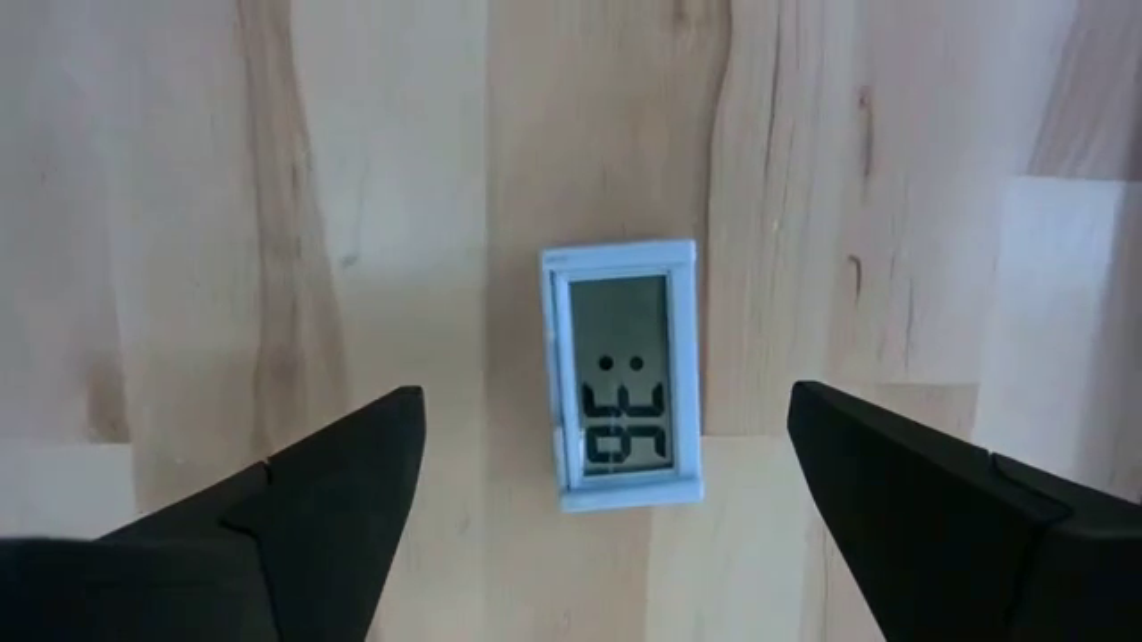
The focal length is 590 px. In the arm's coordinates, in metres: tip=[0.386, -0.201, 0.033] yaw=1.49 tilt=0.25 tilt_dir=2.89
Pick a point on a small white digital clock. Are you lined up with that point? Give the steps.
Small white digital clock: pixel (621, 378)
Spot straight below the gripper: (608, 385)
Error right in the picture ≈ 0.003 m
Error up in the picture ≈ 0.001 m
Picture right, in the arm's axes = (cos(yaw), sin(yaw)) = (cos(1.49), sin(1.49)) = (0.081, 0.997)
Picture up, in the arm's axes = (-sin(yaw), cos(yaw)) = (-0.997, 0.081)
Move = error right × picture right + error up × picture up = 0.003 × (0.081, 0.997) + 0.001 × (-0.997, 0.081) = (-0.001, 0.003) m
Goal = tip + move = (0.386, -0.201) + (-0.001, 0.003) = (0.385, -0.198) m
Distance to move = √((-0.001)² + 0.003²) = 0.003 m
Lined up (within 0.02 m)? 0.003 < 0.02, so yes
